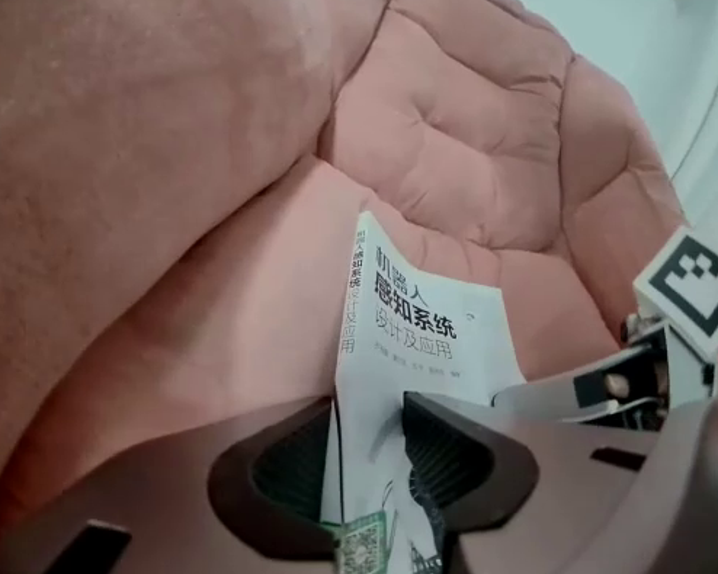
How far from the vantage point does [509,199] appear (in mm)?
246

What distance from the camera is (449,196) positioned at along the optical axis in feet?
0.802

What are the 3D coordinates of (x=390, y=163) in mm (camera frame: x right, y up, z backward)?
(33, 134, -216)

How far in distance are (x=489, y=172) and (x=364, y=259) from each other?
0.259 meters

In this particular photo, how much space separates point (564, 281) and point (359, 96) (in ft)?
1.061

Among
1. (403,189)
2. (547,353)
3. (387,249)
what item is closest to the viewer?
(387,249)

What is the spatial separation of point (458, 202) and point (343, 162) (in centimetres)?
14.8

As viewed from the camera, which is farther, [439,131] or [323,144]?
[439,131]

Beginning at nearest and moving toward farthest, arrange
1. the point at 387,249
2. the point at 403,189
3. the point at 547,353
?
1. the point at 387,249
2. the point at 547,353
3. the point at 403,189

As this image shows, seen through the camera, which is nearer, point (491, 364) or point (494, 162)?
point (491, 364)

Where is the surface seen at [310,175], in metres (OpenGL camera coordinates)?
(-0.036, 0.081, -0.147)

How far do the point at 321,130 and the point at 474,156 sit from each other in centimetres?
21.3

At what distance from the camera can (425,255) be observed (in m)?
0.195

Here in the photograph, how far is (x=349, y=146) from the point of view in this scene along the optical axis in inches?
7.85

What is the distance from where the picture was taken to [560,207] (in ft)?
0.787

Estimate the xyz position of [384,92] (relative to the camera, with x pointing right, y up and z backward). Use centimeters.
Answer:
(2.8, 23.0, -20.5)

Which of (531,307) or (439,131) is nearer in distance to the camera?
(531,307)

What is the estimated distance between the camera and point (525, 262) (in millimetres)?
229

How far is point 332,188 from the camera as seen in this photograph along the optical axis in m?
0.155

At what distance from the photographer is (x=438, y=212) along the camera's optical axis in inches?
9.83

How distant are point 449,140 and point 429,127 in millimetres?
34

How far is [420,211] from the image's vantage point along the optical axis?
24.6 centimetres
